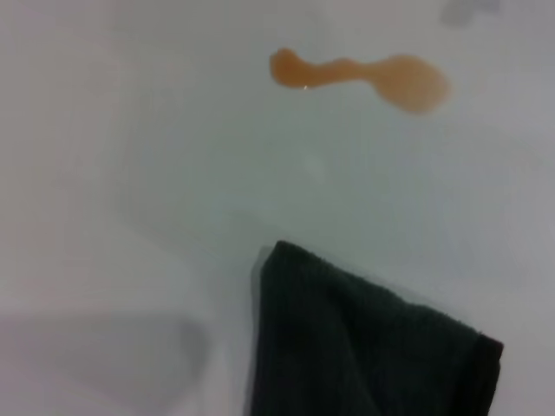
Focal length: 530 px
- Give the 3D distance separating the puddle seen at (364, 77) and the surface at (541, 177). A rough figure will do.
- I get 0.10 m.
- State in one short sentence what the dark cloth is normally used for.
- It is normally used for wiping and cleaning surfaces.
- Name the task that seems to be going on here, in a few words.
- Wiping up a spill
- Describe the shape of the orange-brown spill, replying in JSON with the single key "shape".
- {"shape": "elongated and wavy, with a rounded blob at each end and a narrow middle"}
